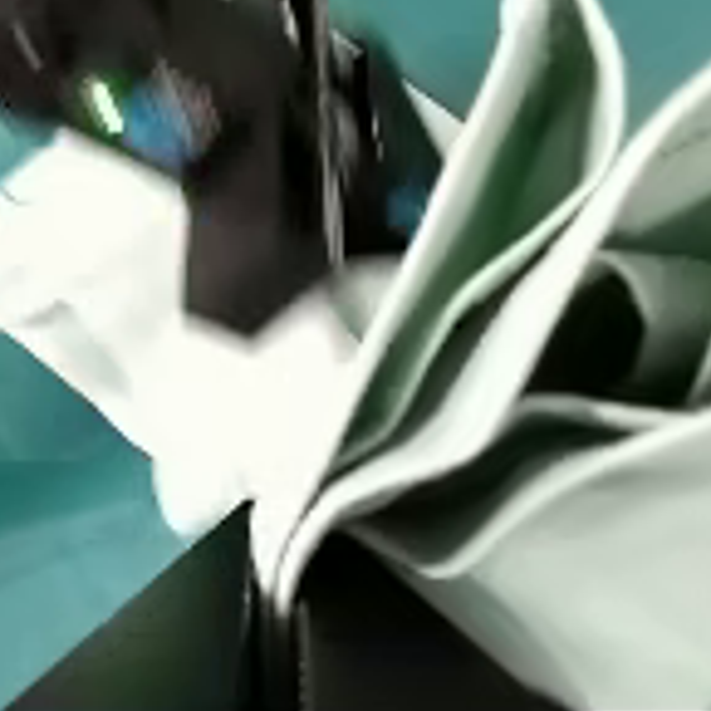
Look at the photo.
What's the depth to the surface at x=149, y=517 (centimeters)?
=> ~49.2 cm
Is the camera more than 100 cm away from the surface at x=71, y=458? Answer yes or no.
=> no
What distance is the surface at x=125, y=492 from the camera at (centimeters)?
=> ~49.9 cm
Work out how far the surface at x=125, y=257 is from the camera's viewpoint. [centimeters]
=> ~50.4 cm
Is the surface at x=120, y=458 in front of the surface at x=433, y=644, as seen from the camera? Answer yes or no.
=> no
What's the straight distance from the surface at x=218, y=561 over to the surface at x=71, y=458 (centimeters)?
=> ~39.0 cm
